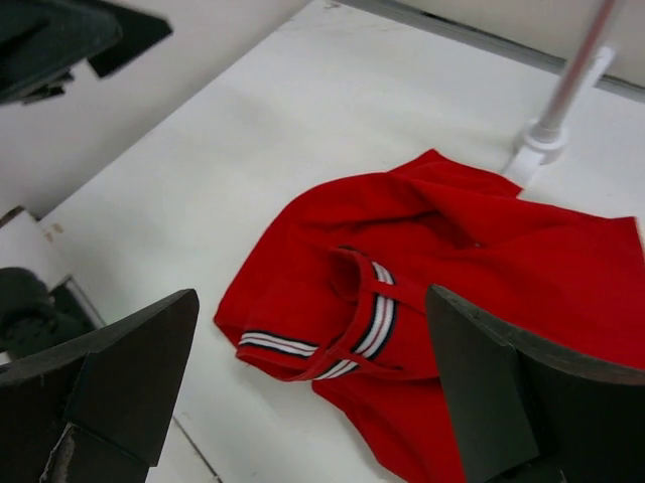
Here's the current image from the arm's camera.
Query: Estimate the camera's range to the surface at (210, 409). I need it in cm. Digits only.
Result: 44.2
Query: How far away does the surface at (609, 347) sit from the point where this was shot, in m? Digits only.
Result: 0.366
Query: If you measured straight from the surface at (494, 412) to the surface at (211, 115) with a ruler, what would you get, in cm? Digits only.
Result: 69.8
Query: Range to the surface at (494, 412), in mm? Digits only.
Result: 91
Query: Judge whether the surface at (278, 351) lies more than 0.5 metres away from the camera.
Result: no
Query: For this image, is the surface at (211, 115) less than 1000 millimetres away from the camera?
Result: yes
